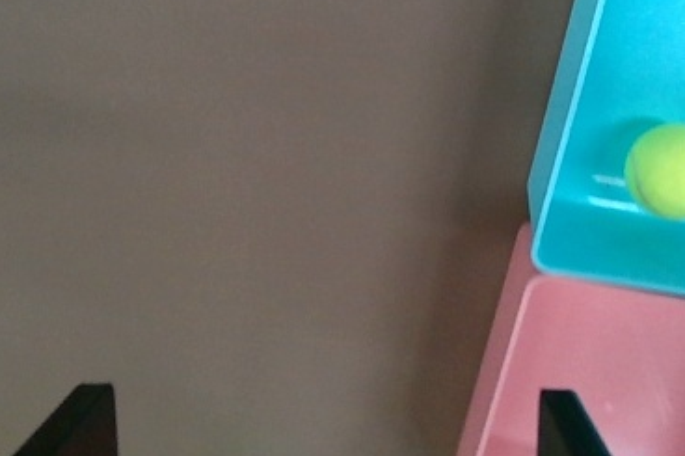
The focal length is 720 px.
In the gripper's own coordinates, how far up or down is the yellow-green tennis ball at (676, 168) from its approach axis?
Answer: 6 mm up
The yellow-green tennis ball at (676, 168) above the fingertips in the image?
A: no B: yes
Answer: B: yes
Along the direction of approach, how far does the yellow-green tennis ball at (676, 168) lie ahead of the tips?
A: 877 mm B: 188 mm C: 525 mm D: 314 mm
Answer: D: 314 mm
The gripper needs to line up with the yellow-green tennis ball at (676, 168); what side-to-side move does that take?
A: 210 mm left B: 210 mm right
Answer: B: 210 mm right
